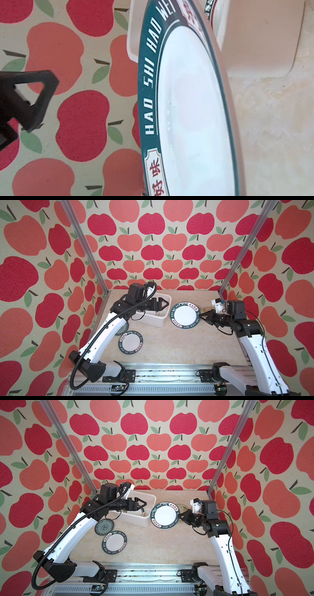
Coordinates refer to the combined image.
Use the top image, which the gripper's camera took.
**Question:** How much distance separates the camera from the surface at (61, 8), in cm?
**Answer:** 84.3 cm

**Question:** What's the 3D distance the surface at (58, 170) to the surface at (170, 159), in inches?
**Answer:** 27.6 in

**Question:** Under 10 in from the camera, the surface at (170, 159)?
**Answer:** Yes

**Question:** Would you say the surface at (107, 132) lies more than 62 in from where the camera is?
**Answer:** No

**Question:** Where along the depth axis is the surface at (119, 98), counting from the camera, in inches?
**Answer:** 35.8 in

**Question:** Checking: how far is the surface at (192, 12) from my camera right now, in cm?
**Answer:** 12.2 cm

